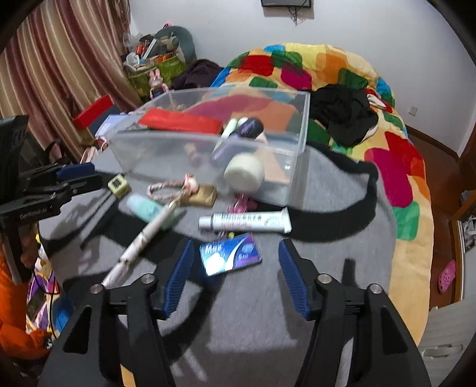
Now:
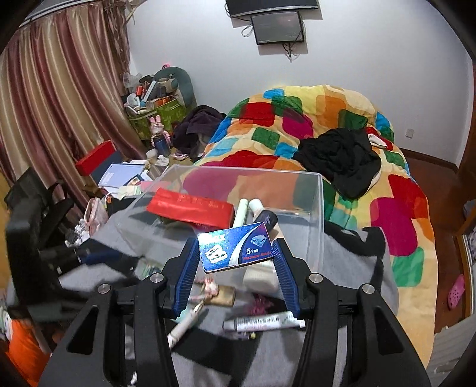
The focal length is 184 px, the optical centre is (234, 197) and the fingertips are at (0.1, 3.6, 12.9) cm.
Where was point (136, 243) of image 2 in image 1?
[125, 159]
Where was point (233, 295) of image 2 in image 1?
[213, 194]
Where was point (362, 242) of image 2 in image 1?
[353, 163]
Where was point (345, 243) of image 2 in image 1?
[334, 160]
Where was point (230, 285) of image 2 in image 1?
[212, 185]
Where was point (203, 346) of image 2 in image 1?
[175, 248]
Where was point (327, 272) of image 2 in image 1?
[316, 185]
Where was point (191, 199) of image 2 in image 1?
[182, 115]
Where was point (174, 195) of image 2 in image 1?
[166, 113]
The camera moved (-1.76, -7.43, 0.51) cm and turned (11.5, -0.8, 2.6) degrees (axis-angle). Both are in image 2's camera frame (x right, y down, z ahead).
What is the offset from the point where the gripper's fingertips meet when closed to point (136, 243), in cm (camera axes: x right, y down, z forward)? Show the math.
Match in image 1: (125, 159)
Lens distortion: too large to triangulate
Depth by eye ≈ 22.8 cm
Right of the camera ≈ -13.8 cm
Down from the camera ≈ 6.5 cm
From the fingertips = (right, down, depth) - fingertips = (-13.8, 6.5, 22.8) - (0.1, 3.6, 12.9) = (-13.9, 2.9, 9.9) cm
Would closing now pinch that exact spot? no
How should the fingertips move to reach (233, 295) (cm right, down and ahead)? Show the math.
Match in image 1: (213, 194)
Lens distortion: too large to triangulate
Depth by eye ≈ 18.9 cm
Right of the camera ≈ -0.1 cm
Down from the camera ≈ 11.1 cm
From the fingertips = (right, down, depth) - fingertips = (-0.1, 11.1, 18.9) - (0.1, 3.6, 12.9) = (-0.2, 7.5, 6.0) cm
Would closing now pinch that exact spot? no
